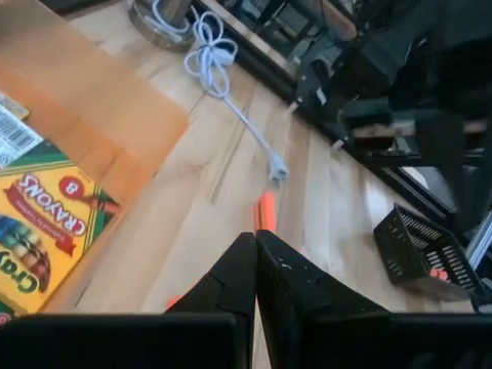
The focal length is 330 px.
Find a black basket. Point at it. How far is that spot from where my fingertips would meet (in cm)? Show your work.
Where the fingertips would meet: at (257, 245), depth ≈ 11.0 cm
Black basket: at (433, 250), depth ≈ 53.0 cm
Forward = object depth − fingertip depth = 53.0 − 11.0 = 42.0 cm
Right of the fingertips ≈ 32.2 cm
Down from the fingertips ≈ 8.2 cm
Straight-line distance = √(forward² + right² + down²) = √(42.0² + 32.2² + 8.2²) = 53.6 cm
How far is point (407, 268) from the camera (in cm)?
42.5
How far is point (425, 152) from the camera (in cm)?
24.1
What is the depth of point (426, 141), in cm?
23.9
